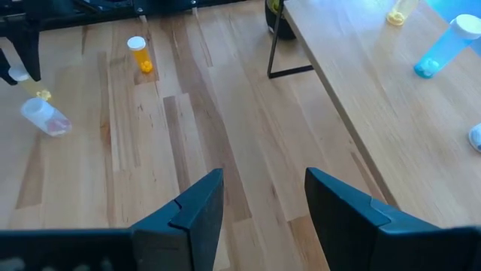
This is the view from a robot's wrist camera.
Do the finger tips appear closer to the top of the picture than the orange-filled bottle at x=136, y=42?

No.

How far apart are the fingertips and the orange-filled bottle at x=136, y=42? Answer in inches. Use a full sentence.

Measured from the fingertips, the orange-filled bottle at x=136, y=42 is 14.8 inches away.

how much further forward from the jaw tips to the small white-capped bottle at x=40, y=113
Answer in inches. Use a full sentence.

The forward distance from the fingertips along the approach axis to the small white-capped bottle at x=40, y=113 is 8.6 inches.

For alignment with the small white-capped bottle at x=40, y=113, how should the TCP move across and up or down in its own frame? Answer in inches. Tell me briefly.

You'd move 11.3 inches to the left and 1.2 inches down.

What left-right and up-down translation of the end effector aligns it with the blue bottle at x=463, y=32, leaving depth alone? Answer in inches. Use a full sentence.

In its own frame, the gripper should go toward the blue bottle at x=463, y=32 by 7.3 inches to the right and 2.6 inches up.

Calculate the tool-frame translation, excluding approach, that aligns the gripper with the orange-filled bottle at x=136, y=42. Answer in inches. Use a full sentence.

Move the gripper 7.3 inches to the left and 2.3 inches up.

